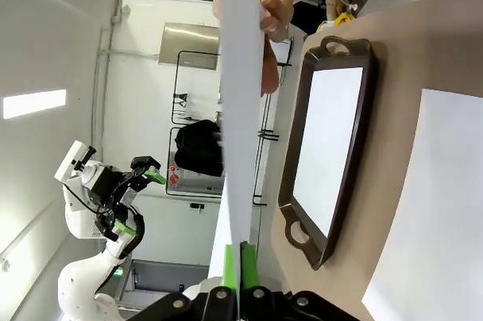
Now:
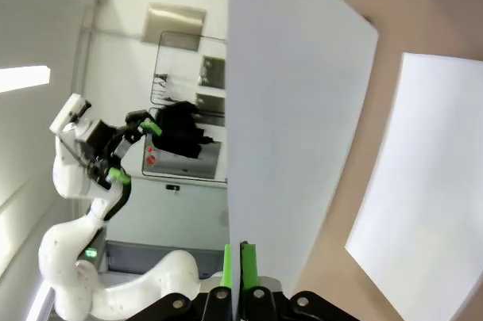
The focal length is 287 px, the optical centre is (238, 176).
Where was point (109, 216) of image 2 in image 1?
[124, 255]
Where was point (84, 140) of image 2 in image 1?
[90, 188]
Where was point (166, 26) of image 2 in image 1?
[183, 45]
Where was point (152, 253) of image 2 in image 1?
[178, 271]
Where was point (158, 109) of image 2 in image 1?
[179, 129]
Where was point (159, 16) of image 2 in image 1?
[174, 34]
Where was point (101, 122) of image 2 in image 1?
[106, 169]
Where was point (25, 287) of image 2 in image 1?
[49, 307]
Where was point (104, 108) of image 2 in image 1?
[125, 129]
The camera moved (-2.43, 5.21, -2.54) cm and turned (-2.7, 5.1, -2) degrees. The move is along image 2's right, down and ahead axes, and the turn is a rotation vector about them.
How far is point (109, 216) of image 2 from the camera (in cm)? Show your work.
Same point in image 1: (124, 255)
Lens distortion: too large to triangulate
Estimated depth ≈ 68.4 cm
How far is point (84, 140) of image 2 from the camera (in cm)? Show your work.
Same point in image 1: (90, 188)
Lens distortion: too large to triangulate
Estimated depth ≈ 44.7 cm
